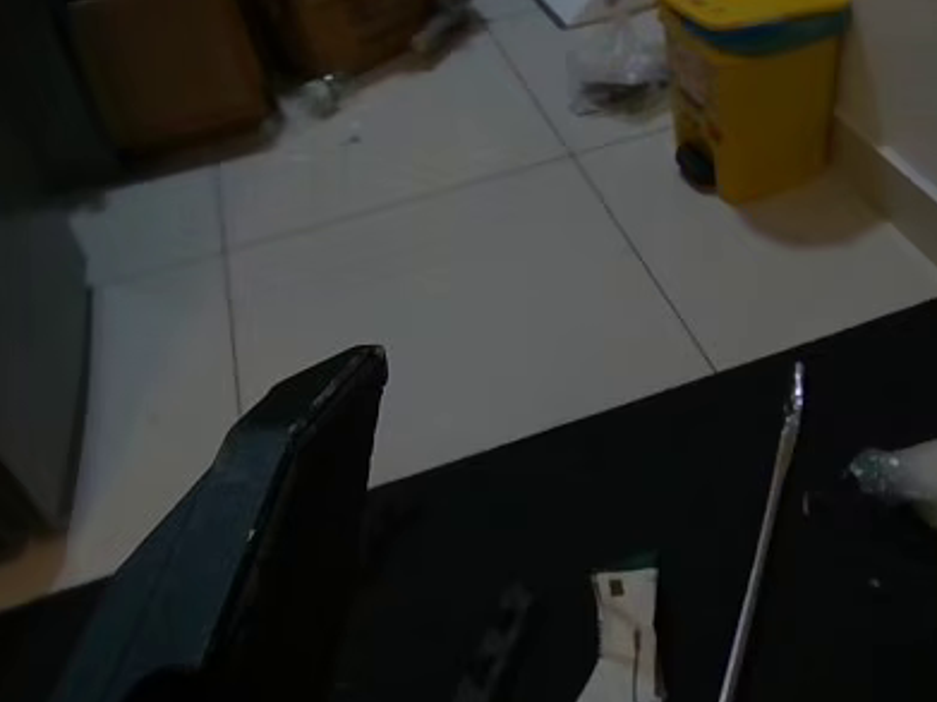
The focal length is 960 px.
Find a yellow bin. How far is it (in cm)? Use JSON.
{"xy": [756, 27], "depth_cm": 116.1}
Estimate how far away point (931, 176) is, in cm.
116.9
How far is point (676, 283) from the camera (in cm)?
121.1
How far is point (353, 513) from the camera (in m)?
0.097
